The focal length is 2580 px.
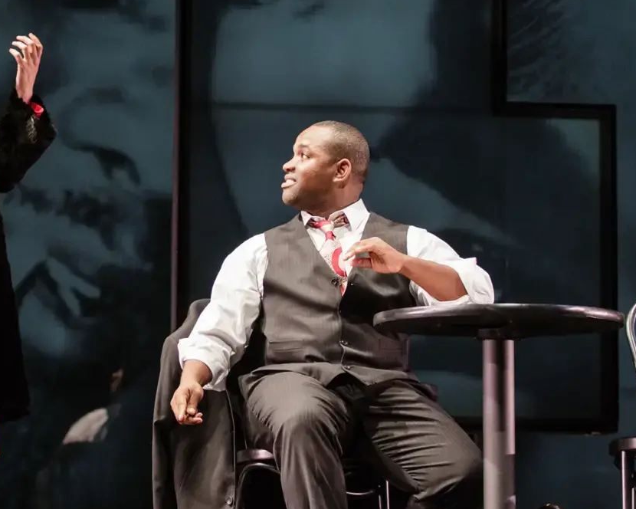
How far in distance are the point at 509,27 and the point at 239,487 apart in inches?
113

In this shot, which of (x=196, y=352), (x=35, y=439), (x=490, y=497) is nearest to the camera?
(x=490, y=497)

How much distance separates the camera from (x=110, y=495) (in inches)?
324

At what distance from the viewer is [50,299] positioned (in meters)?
8.42

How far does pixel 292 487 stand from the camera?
232 inches

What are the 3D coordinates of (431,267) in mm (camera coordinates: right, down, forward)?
(278, 31, 6313)

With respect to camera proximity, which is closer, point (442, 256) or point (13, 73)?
point (442, 256)

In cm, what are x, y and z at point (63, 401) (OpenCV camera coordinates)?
(-83, 48, 835)

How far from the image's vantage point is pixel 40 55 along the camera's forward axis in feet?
26.0

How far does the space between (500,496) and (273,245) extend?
5.81 ft

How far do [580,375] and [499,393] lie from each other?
3.07 metres

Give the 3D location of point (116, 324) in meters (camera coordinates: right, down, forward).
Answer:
(-0.66, 0.23, 8.40)

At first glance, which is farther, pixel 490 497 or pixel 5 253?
pixel 5 253

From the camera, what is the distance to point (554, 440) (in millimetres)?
8522

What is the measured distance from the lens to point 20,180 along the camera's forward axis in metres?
7.93

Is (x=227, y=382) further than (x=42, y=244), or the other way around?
(x=42, y=244)

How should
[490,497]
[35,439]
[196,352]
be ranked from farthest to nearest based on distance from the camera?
[35,439]
[196,352]
[490,497]

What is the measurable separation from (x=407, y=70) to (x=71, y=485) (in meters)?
1.82

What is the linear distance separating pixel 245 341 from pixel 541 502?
6.26ft

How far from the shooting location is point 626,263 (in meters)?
8.73

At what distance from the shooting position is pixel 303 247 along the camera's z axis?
276 inches

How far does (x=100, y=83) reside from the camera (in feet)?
28.2

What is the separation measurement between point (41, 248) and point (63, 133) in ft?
1.30
